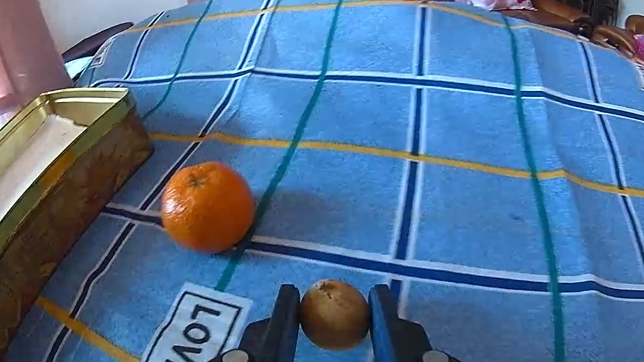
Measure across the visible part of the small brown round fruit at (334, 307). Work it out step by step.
Real size ≈ 2.5 cm
Opposite edges: (334, 278), (334, 350)
Size in pixels = 350 − 278 = 72 px
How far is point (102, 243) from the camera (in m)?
0.17
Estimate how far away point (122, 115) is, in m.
0.19
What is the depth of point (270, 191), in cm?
18.6
